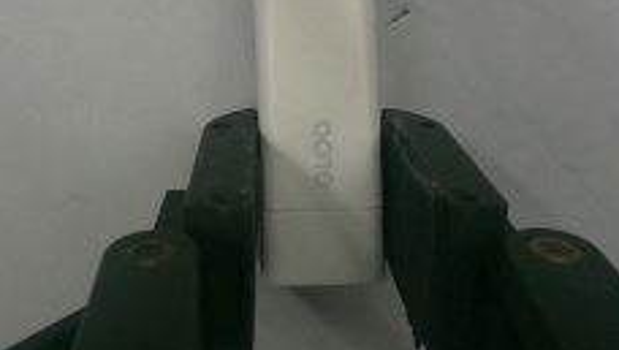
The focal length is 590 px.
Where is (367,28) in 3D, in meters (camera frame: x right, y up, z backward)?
(0.009, 0.023, -0.093)

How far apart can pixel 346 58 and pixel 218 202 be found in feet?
0.111

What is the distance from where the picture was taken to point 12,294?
0.132 m

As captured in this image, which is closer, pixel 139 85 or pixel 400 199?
pixel 400 199

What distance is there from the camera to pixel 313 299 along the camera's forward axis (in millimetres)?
134

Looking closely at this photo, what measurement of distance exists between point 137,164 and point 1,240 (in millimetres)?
36

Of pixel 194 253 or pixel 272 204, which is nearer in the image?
pixel 194 253

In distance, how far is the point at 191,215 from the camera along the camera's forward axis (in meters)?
0.073

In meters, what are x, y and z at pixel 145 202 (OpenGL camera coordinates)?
(-0.037, -0.006, -0.133)

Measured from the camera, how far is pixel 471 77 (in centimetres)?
13.1

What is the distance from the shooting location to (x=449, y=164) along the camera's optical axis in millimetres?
85

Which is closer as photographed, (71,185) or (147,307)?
(147,307)

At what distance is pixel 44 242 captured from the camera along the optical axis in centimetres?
13.1

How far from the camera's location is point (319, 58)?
3.68 inches

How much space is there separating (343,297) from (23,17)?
0.096 m

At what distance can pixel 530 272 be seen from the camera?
67 mm

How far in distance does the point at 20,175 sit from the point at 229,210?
80 mm

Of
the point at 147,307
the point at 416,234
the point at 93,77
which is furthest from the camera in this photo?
the point at 93,77

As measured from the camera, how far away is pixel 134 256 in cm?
6.9

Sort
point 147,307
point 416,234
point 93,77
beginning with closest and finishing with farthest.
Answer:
1. point 147,307
2. point 416,234
3. point 93,77

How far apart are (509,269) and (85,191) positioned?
0.314 feet

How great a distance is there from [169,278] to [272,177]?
3.3cm

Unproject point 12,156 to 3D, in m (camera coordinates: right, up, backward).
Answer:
(-0.068, 0.004, -0.129)
